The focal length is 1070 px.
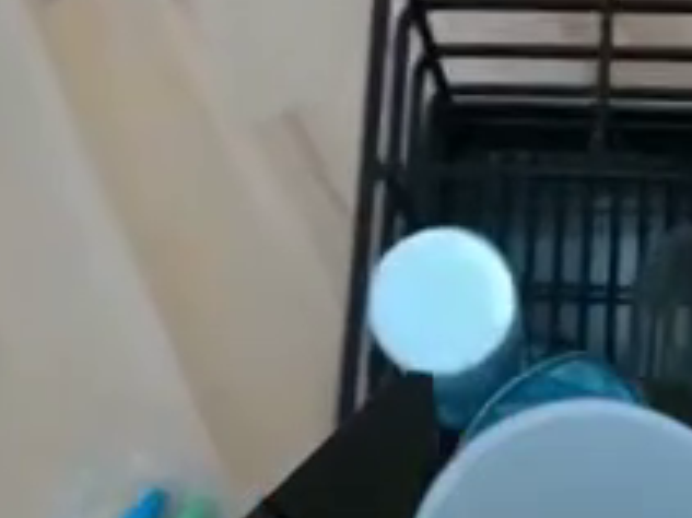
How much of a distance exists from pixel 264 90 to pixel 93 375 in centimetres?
8.6

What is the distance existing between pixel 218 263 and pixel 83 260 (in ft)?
0.120

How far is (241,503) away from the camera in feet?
0.867

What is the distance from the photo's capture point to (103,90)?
11.61 inches

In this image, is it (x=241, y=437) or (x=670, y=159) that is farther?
(x=241, y=437)

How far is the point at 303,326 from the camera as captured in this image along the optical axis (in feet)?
0.886

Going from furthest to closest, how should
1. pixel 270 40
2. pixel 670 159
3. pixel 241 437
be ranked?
pixel 270 40
pixel 241 437
pixel 670 159

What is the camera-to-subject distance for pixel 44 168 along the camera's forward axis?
0.293m

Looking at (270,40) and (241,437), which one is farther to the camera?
(270,40)

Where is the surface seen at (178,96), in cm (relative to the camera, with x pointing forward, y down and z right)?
(29.0, -4.4, -4.4)

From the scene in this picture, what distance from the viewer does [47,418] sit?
0.914ft

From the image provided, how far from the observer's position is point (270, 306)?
10.74 inches

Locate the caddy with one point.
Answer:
[608,57]

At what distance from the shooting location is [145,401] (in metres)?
0.274

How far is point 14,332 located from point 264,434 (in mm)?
72

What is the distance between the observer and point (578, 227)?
246mm

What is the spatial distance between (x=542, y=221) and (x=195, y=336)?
9.3 centimetres

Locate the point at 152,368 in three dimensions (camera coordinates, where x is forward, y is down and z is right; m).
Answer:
(0.276, 0.028, -0.048)
